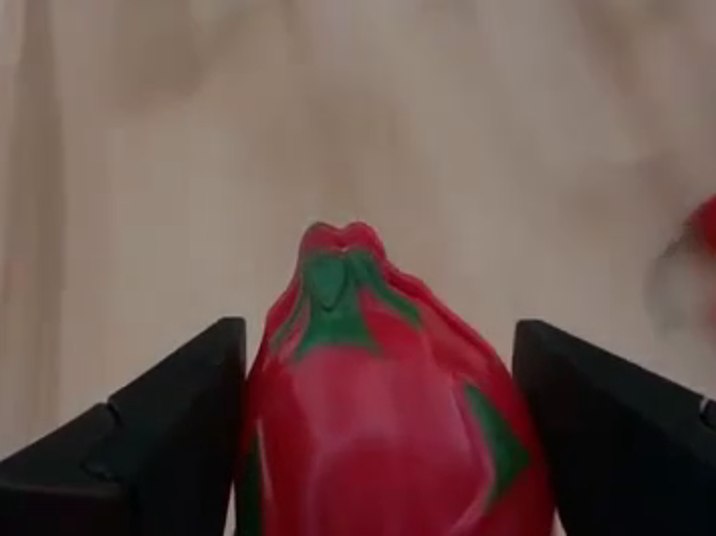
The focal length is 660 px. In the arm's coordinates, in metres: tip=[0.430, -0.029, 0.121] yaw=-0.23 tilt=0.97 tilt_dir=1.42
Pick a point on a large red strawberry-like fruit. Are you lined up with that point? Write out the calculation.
Large red strawberry-like fruit: pixel (378, 436)
Where the gripper would land if lowered vertically: (383, 353)
Gap right in the picture ~ -0.001 m
Gap up in the picture ~ -0.020 m
Picture right, in the arm's axes = (cos(yaw), sin(yaw)) = (cos(-0.23), sin(-0.23)) = (0.974, -0.228)
Picture up, in the arm's axes = (-sin(yaw), cos(yaw)) = (0.228, 0.974)
Move = gap right * picture right + gap up * picture up = -0.001 * (0.974, -0.228) + (-0.020) * (0.228, 0.974) = (-0.006, -0.019) m
Target = tip + move = (0.430, -0.029) + (-0.006, -0.019) = (0.424, -0.048) m
Distance to move = sqrt((-0.006)**2 + (-0.019)**2) = 0.01992 m
Lined up (within 0.02 m)? 0.01992 < 0.02, so yes
